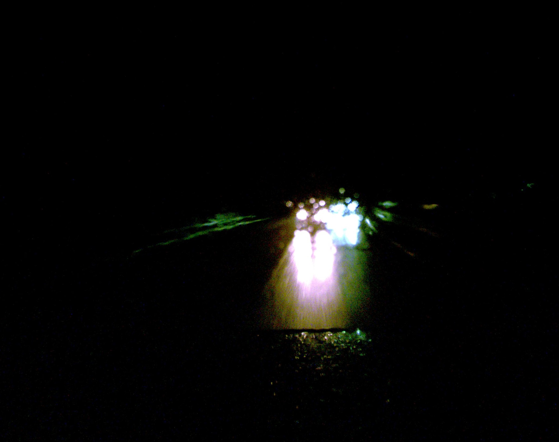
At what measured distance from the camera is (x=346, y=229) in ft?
46.2

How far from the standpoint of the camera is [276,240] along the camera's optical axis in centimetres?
1055

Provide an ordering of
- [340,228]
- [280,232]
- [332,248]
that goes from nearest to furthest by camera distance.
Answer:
[332,248] → [280,232] → [340,228]

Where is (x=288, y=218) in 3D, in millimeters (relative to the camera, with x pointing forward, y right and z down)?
(21484, 768, -172)

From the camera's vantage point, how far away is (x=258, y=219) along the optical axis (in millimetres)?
20639

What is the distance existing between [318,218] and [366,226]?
2805 millimetres

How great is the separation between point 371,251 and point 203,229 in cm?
985

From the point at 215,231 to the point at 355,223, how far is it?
892cm

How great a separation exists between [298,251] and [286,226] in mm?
6828

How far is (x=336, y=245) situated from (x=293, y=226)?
576 centimetres

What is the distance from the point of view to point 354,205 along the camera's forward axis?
28.1 meters

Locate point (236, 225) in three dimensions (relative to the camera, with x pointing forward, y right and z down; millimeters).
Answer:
(16521, -2675, 308)

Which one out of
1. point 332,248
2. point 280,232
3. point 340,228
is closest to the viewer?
point 332,248

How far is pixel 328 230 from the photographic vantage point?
14.0 metres

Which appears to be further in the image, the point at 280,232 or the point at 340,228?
the point at 340,228

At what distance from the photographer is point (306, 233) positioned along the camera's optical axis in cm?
1331

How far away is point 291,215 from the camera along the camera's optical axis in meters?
25.9

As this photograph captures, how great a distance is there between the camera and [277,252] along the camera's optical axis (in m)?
8.26

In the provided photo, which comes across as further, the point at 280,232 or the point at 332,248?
the point at 280,232

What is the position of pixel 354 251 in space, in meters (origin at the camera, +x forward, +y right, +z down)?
(8.36, 2.45, 1.01)

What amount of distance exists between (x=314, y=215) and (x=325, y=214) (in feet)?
2.47

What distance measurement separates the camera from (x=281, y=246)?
9.08 m
